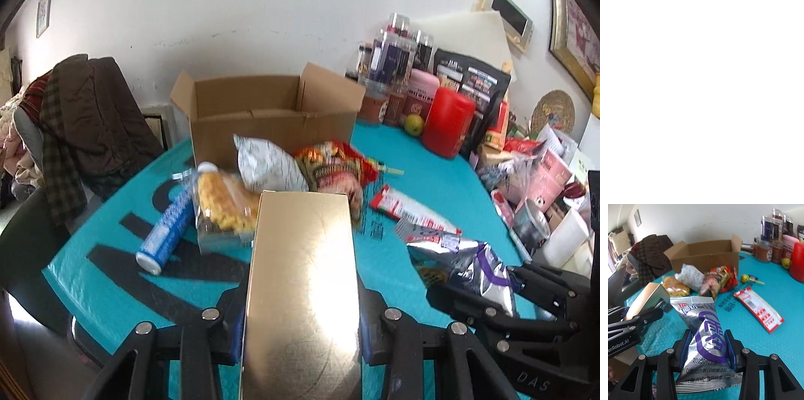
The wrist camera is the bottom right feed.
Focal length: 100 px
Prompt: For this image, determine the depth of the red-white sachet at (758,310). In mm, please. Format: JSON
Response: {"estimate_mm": 197}

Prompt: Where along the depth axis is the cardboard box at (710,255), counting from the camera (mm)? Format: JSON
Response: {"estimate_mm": 270}

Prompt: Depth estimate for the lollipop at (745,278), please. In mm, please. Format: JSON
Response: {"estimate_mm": 270}

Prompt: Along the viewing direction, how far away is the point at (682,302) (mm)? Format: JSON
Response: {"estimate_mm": 114}

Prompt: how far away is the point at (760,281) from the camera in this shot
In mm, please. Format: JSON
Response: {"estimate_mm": 280}

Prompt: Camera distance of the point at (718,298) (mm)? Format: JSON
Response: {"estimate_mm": 255}

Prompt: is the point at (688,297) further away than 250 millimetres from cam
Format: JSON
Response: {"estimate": false}

